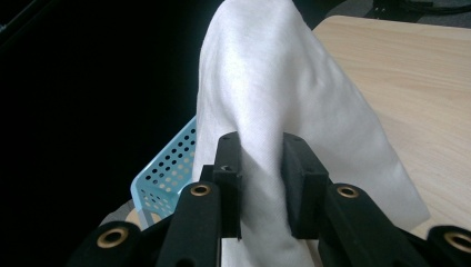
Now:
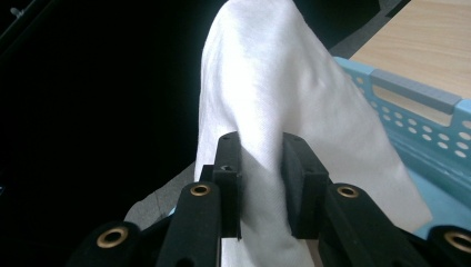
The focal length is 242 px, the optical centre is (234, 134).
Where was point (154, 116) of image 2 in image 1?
[127, 124]
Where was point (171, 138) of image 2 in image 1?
[144, 145]
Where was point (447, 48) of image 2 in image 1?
[338, 53]
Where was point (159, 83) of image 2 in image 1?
[132, 93]
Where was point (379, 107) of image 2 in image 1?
hidden
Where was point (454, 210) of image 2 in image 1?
hidden
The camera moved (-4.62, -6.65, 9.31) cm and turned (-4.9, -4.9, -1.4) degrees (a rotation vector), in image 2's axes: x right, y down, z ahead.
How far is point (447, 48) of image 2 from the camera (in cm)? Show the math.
Same point in image 1: (338, 53)
Lens distortion: small
Without the rotation = (338, 53) rotated by (4.9, 4.9, 1.4) degrees = (370, 28)
Disparity in x = 370 − 447 = -77 px
Pixels from centre = 370 − 234 = 136 px
Depth = (focal length × move right − pixels from centre × move ahead) / disparity = (242 × (-4.62) − 136 × 9.31) / (-77) = (-1118.04 − 1266.16) / (-77) = -2384.2 / (-77) = 31.0 cm
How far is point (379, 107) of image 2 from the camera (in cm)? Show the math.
Same point in image 1: hidden, so can't triangulate
Estimated depth ≈ 28.1 cm
